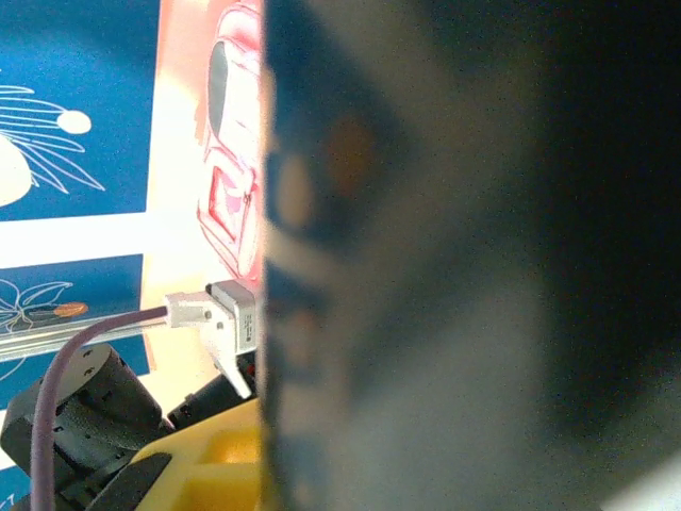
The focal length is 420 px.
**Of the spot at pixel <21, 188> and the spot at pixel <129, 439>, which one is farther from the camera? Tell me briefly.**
It would be the spot at pixel <21, 188>.

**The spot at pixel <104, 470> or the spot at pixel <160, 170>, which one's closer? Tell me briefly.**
It's the spot at pixel <104, 470>.

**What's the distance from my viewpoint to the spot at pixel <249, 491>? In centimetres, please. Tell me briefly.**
About 6.0 cm from the camera.

